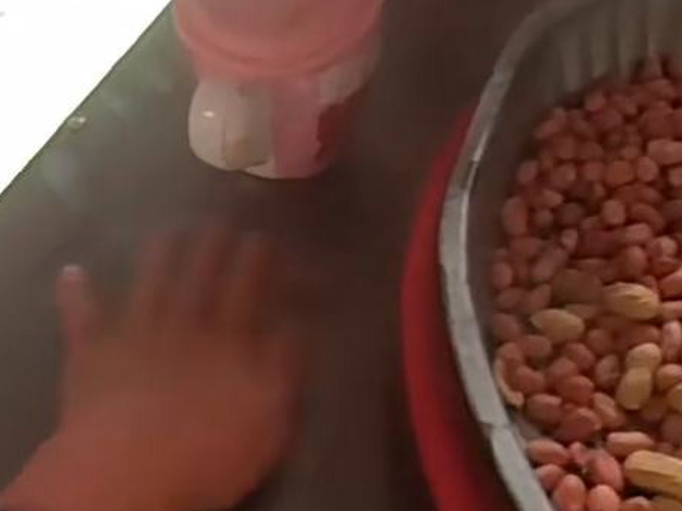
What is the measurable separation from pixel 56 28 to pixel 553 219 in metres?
1.31

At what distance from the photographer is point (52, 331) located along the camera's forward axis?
41.3 cm

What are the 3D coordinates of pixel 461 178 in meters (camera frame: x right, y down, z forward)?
(0.047, -0.031, 0.397)

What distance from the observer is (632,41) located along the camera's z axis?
51.6cm

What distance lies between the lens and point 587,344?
1.331ft

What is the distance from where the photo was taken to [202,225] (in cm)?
45.2

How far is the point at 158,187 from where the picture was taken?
46.9 centimetres

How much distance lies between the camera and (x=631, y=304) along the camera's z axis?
40.6 cm

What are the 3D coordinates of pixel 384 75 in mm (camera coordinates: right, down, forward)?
(24, -104, 575)

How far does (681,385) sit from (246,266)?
7.10 inches

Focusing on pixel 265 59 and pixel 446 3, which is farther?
pixel 446 3

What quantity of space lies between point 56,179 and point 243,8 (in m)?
0.13

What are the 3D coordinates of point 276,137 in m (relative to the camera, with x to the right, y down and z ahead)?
(-0.030, -0.055, 0.457)

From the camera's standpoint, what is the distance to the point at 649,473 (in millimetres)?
360

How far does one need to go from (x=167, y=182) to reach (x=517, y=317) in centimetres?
17.6

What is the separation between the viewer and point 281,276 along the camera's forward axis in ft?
1.42

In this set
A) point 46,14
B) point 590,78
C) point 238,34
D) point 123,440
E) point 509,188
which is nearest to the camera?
point 123,440

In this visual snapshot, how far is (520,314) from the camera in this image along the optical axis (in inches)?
16.64

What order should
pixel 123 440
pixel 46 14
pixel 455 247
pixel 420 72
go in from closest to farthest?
pixel 123 440, pixel 455 247, pixel 420 72, pixel 46 14

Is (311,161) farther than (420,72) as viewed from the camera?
No

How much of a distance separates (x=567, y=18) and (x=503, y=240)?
0.12 m

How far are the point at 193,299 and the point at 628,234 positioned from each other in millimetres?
189

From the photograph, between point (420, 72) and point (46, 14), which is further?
point (46, 14)
